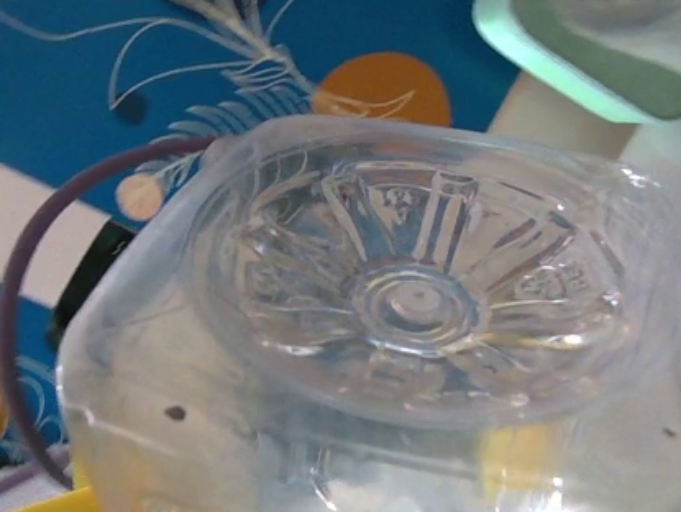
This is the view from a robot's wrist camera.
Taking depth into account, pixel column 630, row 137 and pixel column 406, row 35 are 27 centimeters apart.
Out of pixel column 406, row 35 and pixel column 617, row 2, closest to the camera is pixel column 617, row 2.
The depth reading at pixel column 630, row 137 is 70 centimeters.
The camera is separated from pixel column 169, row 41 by 67 centimeters.
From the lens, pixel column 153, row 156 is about 69 centimeters away.
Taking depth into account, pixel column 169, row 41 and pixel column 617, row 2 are 53 centimeters apart.
